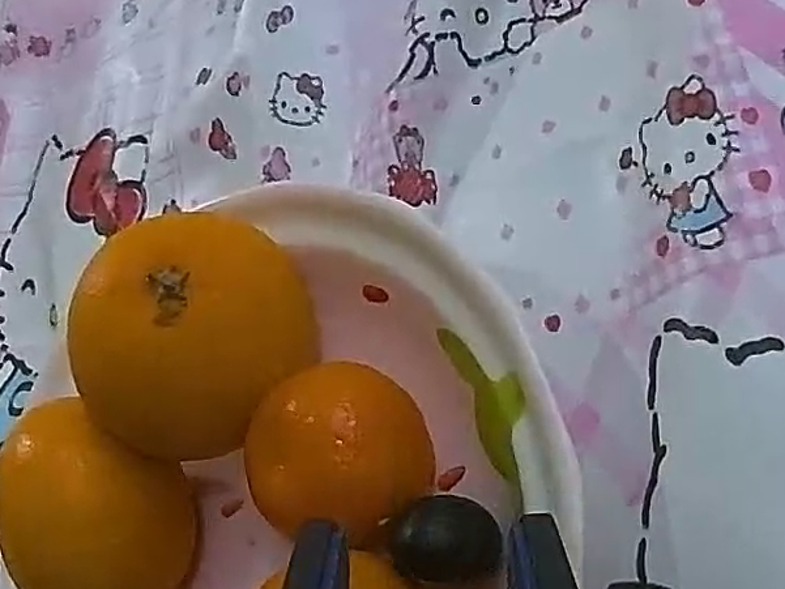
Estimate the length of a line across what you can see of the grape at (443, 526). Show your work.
Physical size ≈ 1.9 cm
Edge pixels: (441, 494), (447, 585)
Size in the image = √((447 - 441)² + (585 - 494)²) = 91 px
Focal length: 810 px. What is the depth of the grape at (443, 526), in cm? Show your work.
Depth = focal length × physical size / size in the image = 810 × 1.9 / 91 = 16.9 cm
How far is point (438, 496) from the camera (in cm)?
16.1
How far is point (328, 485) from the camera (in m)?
0.16
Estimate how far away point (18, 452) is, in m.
0.19
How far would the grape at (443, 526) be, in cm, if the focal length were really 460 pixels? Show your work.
Depth = focal length × physical size / size in the image = 460 × 1.9 / 91 = 9.6 cm
